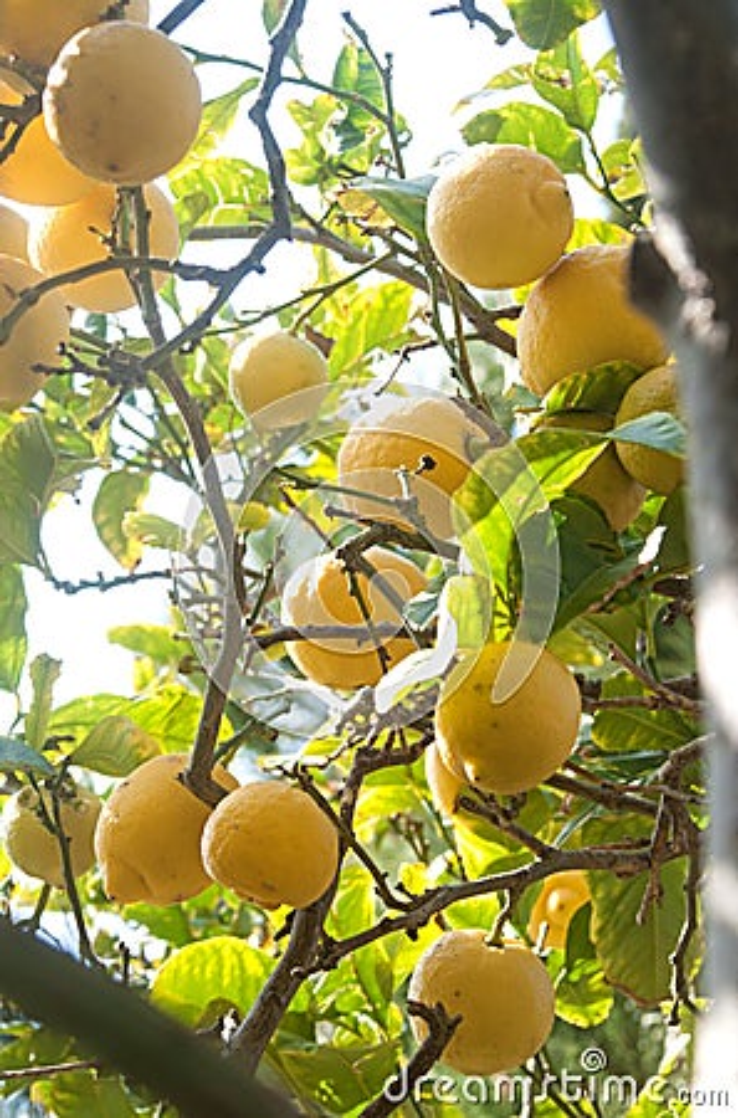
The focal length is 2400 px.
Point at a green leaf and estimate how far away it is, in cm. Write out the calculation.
Pixel: (523, 515)
Edge pixels: (520, 634), (537, 431)
Span in pixels = √((537 - 520)² + (634 - 431)²) = 204 px
Real span ≈ 9.3 cm
Distance from the camera = focal length · real span / span in pixels = 2400 · 9.3 / 204 = 109.4 cm
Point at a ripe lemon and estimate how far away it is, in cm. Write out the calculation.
Pixel: (123, 103)
Edge pixels: (95, 26), (150, 180)
Span in pixels = √((150 - 95)² + (180 - 26)²) = 164 px
Real span ≈ 7.6 cm
Distance from the camera = focal length · real span / span in pixels = 2400 · 7.6 / 164 = 111.2 cm
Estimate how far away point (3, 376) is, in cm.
123.5
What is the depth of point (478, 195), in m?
1.176
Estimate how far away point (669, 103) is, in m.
0.584
